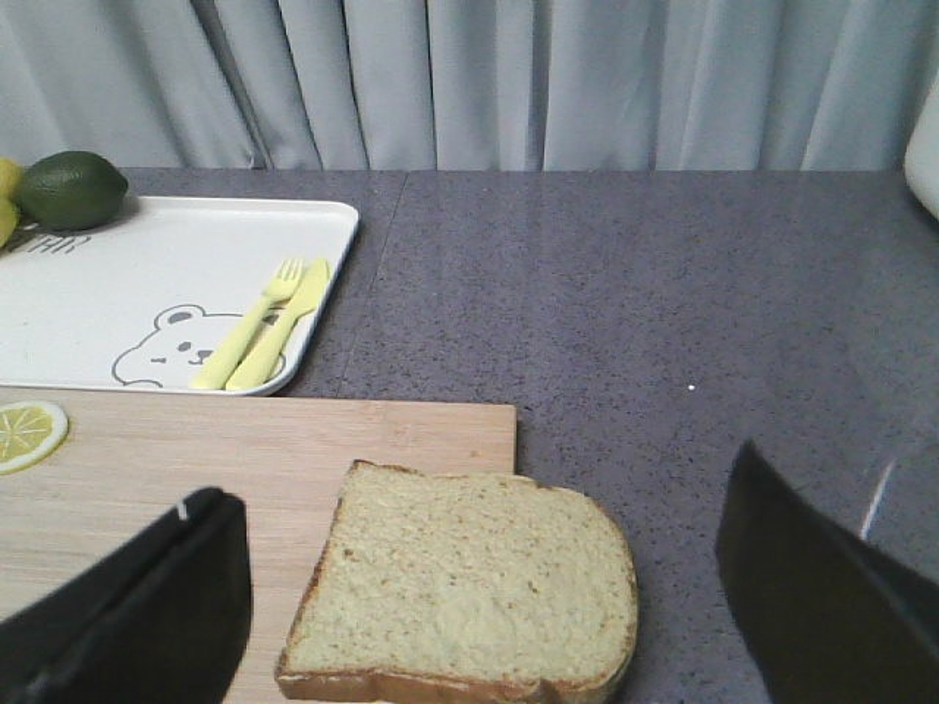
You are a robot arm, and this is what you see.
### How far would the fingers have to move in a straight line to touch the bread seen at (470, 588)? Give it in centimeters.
About 21.2 cm

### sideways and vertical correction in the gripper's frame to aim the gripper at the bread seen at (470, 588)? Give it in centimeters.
0.2 cm to the left and 14.2 cm down

